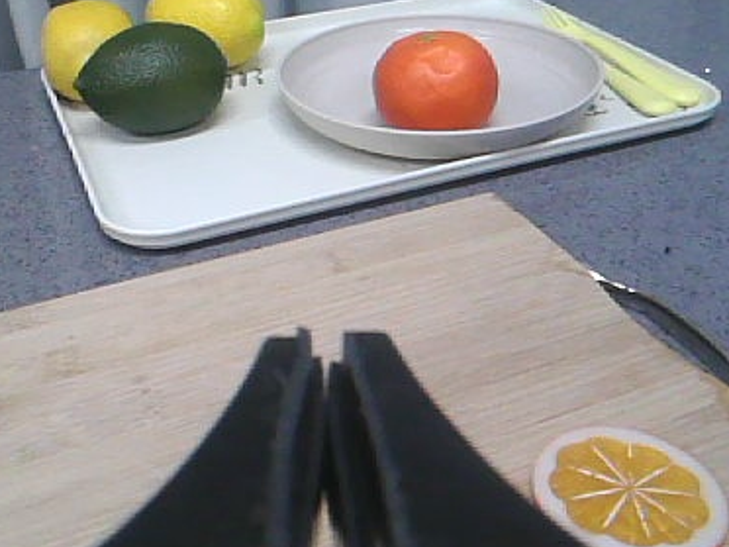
(1) For this image, determine the depth of the tray @ <228, 165>. Measure in millimeters. No need to be exact.
Solution: The z-distance from the camera to the tray @ <228, 165> is 535 millimeters.
(2) the depth at the spot at <187, 432>? Measure in millimeters. No need to be exact.
Solution: From the lens, the spot at <187, 432> is about 342 millimeters away.
(3) how far away is the spot at <704, 275> from the camera in this shot
Measure in millimeters. No need to be exact.
Solution: The distance between the lens and the spot at <704, 275> is 443 millimeters.
